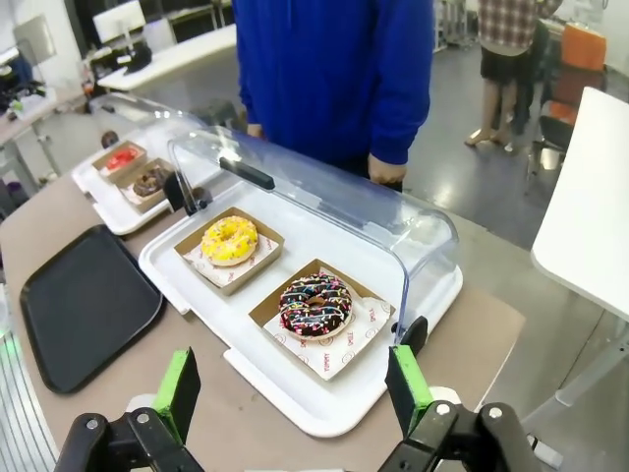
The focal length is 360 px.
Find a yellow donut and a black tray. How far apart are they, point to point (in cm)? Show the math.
Yellow donut: pixel (230, 241), depth ≈ 54.1 cm
Black tray: pixel (88, 302), depth ≈ 53.4 cm
Offset in the image plane ≈ 28.9 cm
Depth offset = 54.1 − 53.4 = 0.7 cm
Straight-line distance = √(offset in the image plane² + depth offset²) = √(28.9² + 0.7²) = 28.9 cm
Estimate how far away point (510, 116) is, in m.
2.194
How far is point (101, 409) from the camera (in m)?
0.393
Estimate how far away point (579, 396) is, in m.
0.634
